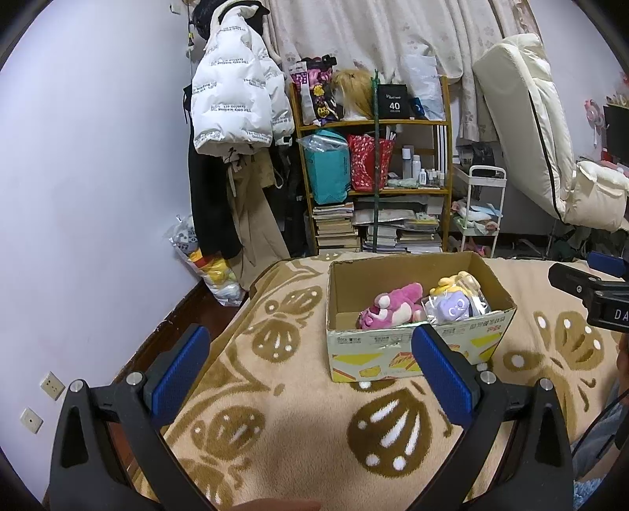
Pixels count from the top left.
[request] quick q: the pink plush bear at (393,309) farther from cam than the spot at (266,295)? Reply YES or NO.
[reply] NO
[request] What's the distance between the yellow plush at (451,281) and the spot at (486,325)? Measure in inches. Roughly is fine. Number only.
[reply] 4
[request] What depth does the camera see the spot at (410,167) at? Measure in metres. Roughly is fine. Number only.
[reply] 1.05
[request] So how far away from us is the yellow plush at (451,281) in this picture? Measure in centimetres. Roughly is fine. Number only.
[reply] 31
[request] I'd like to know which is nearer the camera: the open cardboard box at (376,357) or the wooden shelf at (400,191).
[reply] open cardboard box
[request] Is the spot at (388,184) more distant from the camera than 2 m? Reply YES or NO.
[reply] NO
